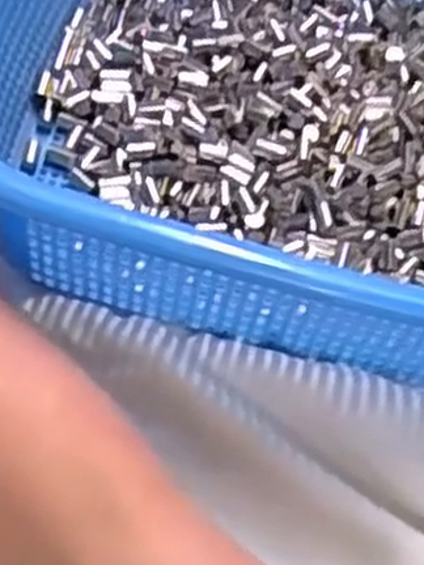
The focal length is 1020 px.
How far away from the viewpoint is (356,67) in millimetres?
378

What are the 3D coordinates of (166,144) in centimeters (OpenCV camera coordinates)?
(-1.6, -4.9, 36.2)

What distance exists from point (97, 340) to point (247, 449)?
0.190ft

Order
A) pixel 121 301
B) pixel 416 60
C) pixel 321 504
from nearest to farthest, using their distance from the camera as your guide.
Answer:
pixel 321 504, pixel 121 301, pixel 416 60

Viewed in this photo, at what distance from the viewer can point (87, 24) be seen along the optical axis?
0.400m

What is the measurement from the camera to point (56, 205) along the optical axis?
0.875 ft

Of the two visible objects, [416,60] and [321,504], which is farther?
[416,60]

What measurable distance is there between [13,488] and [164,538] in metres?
0.039

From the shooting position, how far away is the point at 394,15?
401mm

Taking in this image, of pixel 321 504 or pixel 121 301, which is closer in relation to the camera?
pixel 321 504

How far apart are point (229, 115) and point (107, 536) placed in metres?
0.181

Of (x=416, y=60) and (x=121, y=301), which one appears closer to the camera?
(x=121, y=301)

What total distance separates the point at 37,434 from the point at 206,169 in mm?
135

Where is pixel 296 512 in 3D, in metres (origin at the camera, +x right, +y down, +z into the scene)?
(0.024, 0.066, 0.294)

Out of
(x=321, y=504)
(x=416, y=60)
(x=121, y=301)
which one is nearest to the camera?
(x=321, y=504)

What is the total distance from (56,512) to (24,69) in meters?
0.183

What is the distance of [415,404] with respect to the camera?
0.983 feet

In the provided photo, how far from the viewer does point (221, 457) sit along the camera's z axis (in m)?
0.301

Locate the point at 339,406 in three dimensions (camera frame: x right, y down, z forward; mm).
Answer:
(38, 37, 306)

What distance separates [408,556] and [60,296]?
134mm

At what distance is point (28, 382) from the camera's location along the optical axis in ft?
0.846

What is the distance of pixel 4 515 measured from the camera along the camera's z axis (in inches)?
9.84

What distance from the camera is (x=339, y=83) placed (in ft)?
1.231
